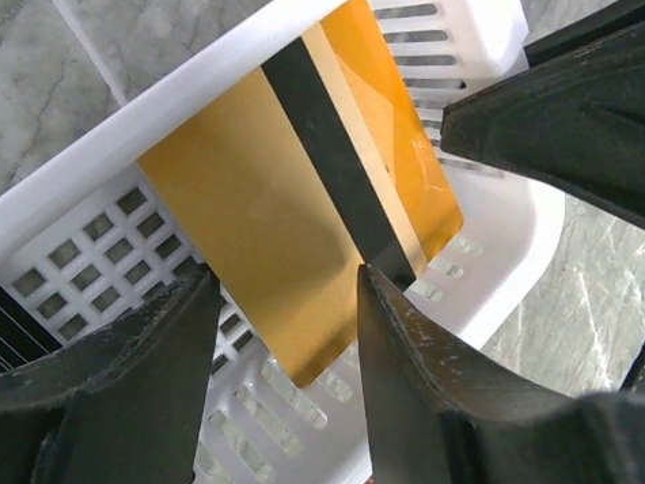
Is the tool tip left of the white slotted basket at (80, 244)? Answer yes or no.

no

